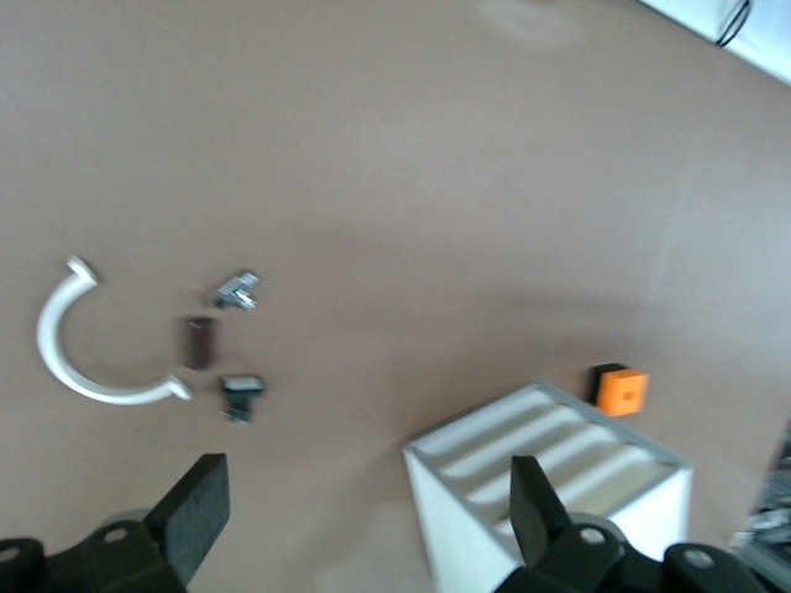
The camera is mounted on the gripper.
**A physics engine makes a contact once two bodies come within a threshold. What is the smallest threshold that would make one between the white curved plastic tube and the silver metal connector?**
About 0.09 meters.

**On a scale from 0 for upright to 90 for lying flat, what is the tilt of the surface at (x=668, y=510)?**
About 89 degrees.

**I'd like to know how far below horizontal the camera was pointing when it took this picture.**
About 61 degrees.

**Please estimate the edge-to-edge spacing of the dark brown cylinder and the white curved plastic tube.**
About 0.02 meters.

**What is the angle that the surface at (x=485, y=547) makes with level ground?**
About 88 degrees.

